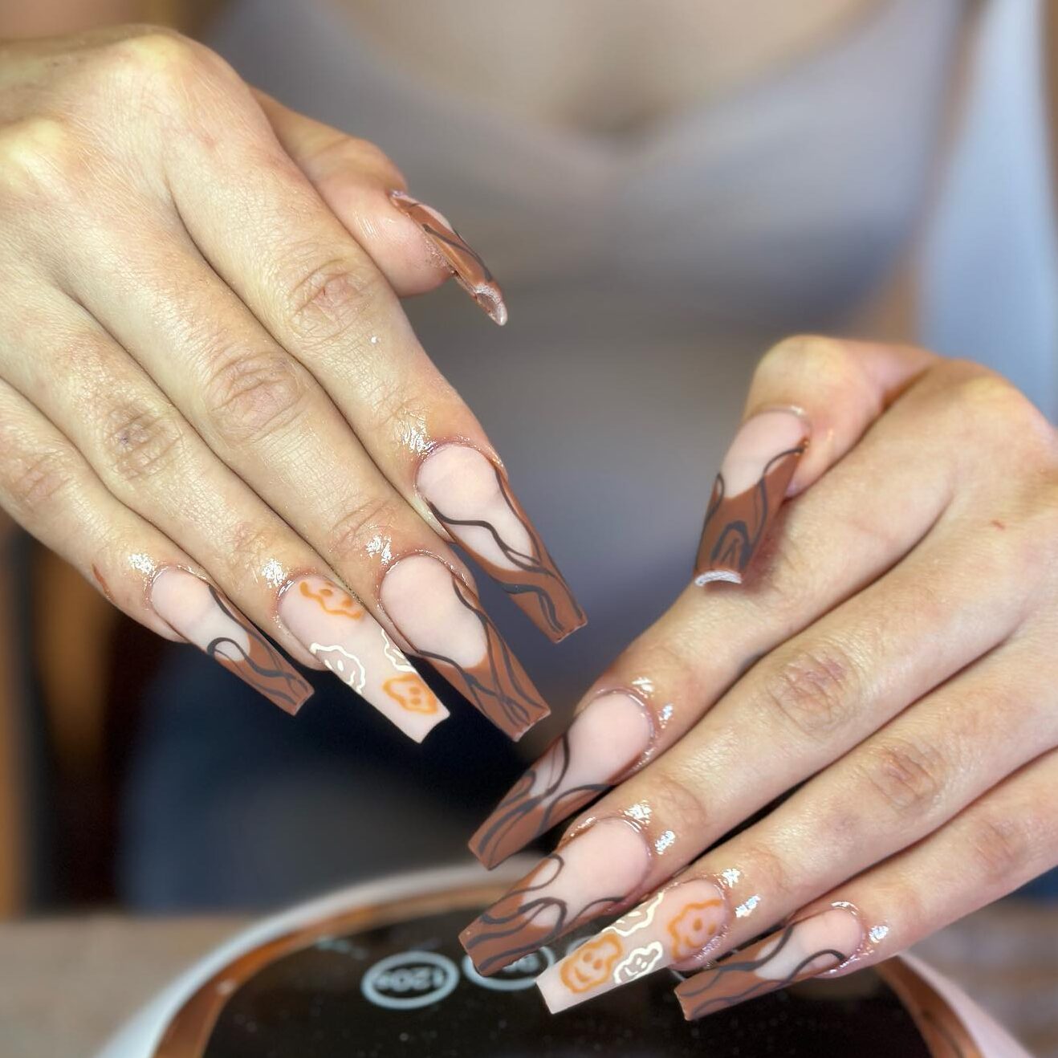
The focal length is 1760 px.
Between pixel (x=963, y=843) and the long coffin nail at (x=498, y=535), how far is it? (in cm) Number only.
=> 9.3
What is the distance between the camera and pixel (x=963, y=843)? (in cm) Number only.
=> 29.1
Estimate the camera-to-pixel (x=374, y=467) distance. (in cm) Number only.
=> 28.2
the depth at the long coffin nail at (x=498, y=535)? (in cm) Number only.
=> 27.9
